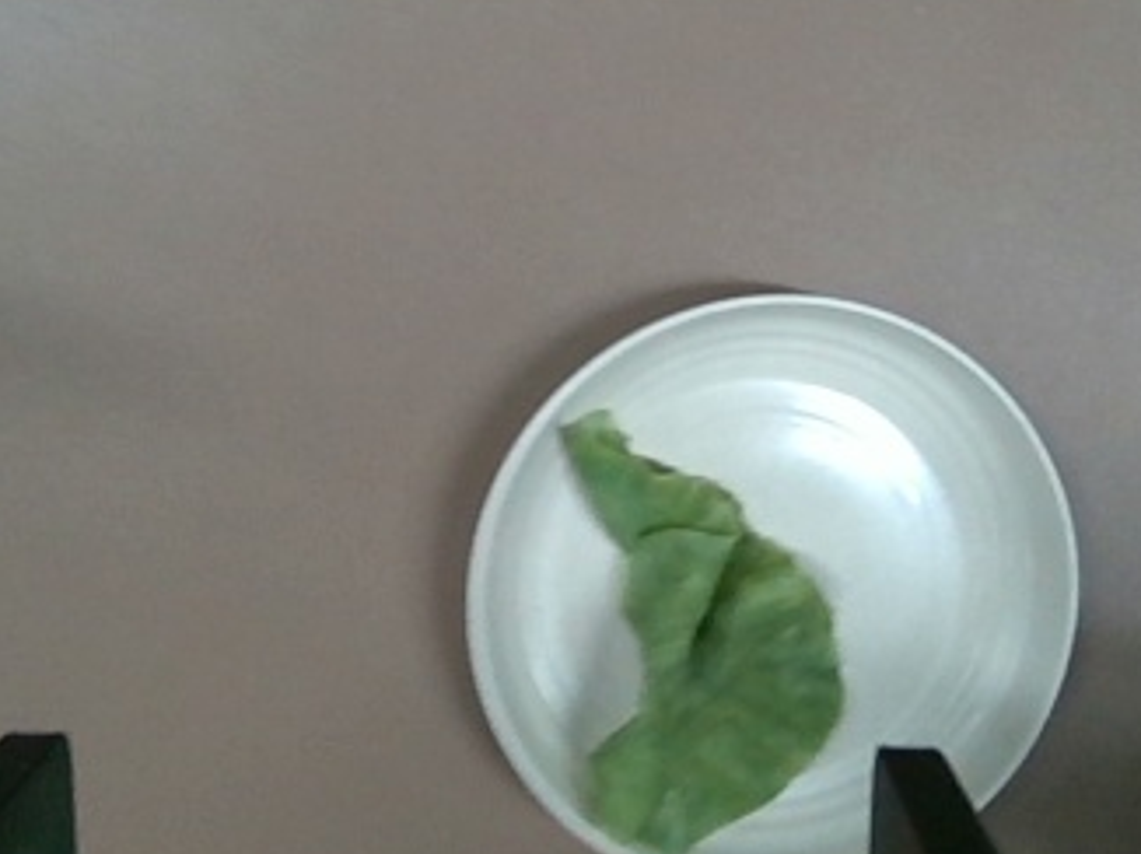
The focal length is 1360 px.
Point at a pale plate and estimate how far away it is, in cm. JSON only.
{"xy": [866, 442], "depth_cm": 45.2}
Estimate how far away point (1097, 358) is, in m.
0.46
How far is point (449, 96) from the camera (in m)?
0.44
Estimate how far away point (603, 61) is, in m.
0.44
